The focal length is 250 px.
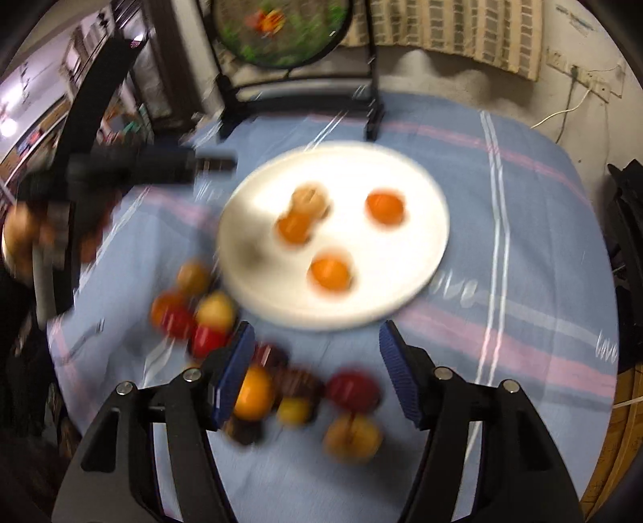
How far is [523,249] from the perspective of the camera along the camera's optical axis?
21.1cm

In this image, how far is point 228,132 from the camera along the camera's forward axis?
0.49 m

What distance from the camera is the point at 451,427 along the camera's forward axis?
0.05m

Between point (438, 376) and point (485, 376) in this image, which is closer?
point (438, 376)

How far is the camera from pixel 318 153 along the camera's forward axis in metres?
0.33

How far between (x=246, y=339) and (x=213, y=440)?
16.0 centimetres

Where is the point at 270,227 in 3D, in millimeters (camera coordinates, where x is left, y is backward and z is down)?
(57, -291, -42)

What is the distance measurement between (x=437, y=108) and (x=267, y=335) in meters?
0.53

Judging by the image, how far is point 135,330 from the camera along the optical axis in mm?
243

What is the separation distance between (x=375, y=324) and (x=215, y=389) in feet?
0.55

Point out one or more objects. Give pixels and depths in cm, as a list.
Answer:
- white plate (402, 173): 28.4 cm
- black stand (297, 100): 43.2 cm
- brown pear-like fruit (310, 200): 26.8 cm

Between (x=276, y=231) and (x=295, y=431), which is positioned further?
(x=276, y=231)

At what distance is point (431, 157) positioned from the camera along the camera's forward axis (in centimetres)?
32.2

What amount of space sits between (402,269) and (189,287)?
0.22m

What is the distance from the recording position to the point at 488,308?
193 mm

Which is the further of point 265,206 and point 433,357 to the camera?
point 265,206

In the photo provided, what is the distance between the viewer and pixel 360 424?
147 mm

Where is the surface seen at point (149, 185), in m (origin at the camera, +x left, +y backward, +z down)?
(0.102, -0.119, -0.047)
